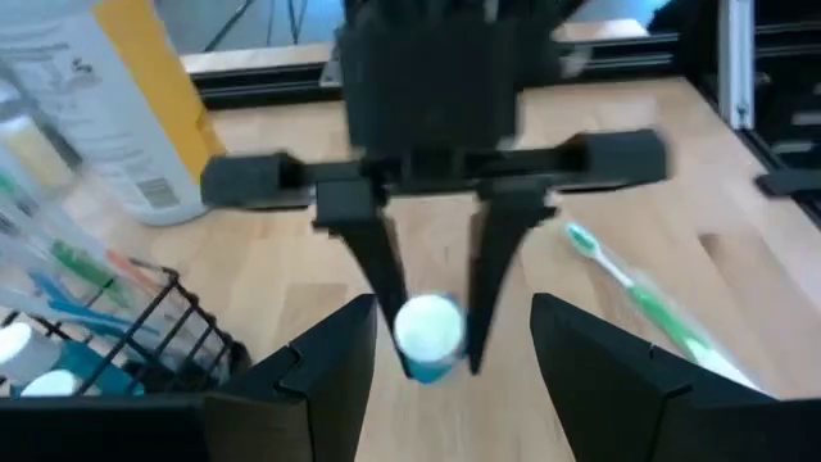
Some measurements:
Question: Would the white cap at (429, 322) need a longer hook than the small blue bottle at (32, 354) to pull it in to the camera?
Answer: no

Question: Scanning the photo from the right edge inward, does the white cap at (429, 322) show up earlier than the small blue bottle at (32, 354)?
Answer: yes

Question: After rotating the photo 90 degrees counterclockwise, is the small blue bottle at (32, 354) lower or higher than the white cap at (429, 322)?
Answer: lower

